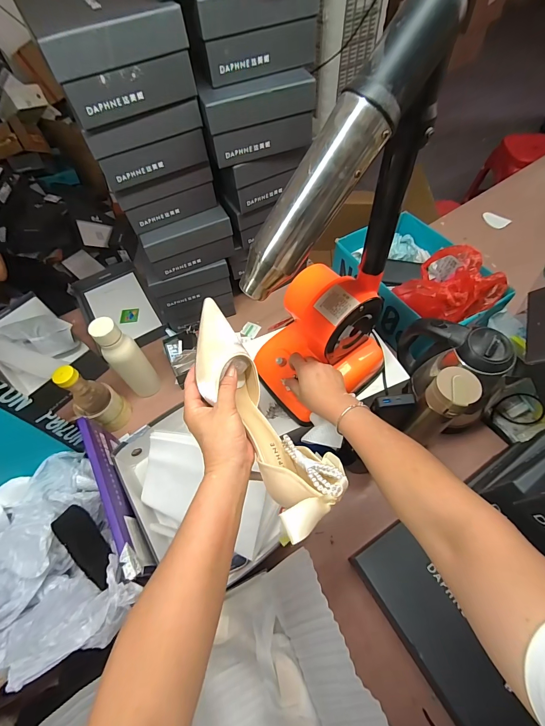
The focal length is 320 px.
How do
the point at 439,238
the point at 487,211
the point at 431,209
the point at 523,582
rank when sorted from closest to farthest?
the point at 523,582
the point at 439,238
the point at 487,211
the point at 431,209

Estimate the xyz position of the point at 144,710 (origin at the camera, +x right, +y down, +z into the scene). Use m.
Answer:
(-0.090, 0.245, 0.225)

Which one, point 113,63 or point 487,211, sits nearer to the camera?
point 113,63

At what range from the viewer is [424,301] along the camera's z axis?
2.080 feet

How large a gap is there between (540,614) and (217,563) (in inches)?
9.72

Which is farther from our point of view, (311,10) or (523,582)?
(311,10)

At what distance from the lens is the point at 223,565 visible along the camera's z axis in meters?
0.30

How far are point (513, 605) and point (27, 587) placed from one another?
626 millimetres

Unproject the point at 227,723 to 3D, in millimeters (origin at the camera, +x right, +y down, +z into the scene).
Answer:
(-66, 536, 476)

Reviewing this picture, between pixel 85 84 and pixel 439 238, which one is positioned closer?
pixel 85 84

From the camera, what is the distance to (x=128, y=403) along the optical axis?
2.464ft

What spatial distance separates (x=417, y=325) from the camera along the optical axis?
0.59 meters

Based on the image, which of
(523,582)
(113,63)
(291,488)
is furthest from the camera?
(113,63)

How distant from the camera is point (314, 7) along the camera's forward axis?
0.46 m

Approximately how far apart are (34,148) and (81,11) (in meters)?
2.09

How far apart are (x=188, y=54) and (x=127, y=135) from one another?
0.14 metres

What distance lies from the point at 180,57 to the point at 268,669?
2.838 feet

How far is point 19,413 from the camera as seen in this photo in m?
0.49

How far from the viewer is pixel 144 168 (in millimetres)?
539

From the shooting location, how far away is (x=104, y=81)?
16.81 inches

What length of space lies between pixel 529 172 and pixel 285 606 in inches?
55.12

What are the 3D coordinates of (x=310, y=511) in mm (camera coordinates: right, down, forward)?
(33, 131, 281)

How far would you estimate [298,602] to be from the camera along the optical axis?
1.405 feet
